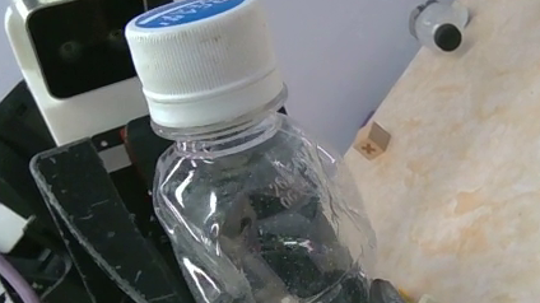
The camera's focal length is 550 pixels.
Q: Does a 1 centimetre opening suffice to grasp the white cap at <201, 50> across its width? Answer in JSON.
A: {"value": false}
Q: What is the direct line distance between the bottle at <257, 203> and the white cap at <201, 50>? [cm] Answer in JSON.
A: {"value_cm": 3.4}
